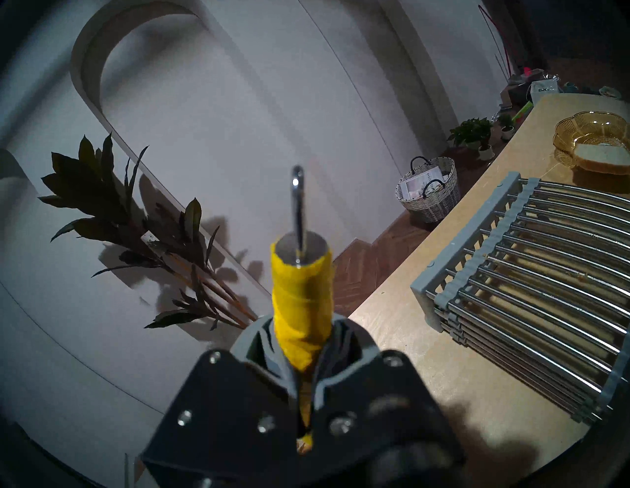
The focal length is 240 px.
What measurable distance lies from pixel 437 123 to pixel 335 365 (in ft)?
8.17

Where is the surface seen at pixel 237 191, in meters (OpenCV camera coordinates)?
(-0.454, -0.318, 1.498)

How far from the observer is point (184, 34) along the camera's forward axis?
114.5 cm

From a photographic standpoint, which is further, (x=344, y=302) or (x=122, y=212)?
(x=344, y=302)

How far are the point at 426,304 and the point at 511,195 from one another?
174 millimetres

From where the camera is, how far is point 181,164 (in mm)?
1335

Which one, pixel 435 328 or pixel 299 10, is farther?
pixel 299 10

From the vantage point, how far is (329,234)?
5.978 ft

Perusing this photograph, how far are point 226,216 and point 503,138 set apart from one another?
2191 millimetres

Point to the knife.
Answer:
[301, 300]

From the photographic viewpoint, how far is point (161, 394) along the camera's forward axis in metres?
1.58

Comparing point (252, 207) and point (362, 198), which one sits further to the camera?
point (362, 198)

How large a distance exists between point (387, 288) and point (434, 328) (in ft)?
0.36

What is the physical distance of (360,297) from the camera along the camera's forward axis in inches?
56.43

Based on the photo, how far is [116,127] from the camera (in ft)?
3.76

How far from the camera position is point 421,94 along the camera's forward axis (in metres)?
1.86

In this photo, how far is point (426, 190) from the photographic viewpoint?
1.27 metres

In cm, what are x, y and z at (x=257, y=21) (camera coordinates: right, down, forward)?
(-28.6, -121.5, 112.8)
